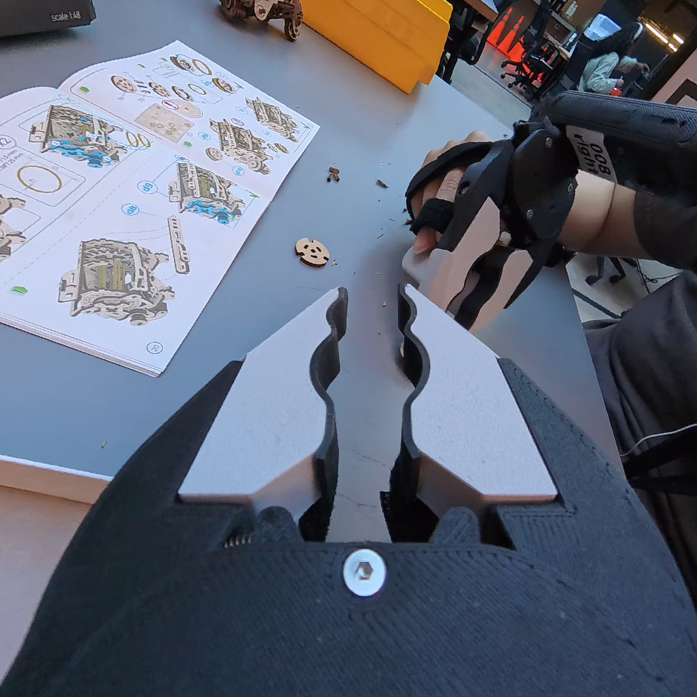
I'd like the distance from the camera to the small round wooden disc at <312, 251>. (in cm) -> roughly 25.1 cm
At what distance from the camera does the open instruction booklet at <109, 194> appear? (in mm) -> roughly 203 mm
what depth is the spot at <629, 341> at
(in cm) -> roughly 35.6 cm
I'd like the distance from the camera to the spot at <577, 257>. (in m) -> roughly 2.516 m
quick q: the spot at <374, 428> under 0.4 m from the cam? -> yep
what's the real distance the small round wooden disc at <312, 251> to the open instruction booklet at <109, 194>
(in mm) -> roughly 117 mm
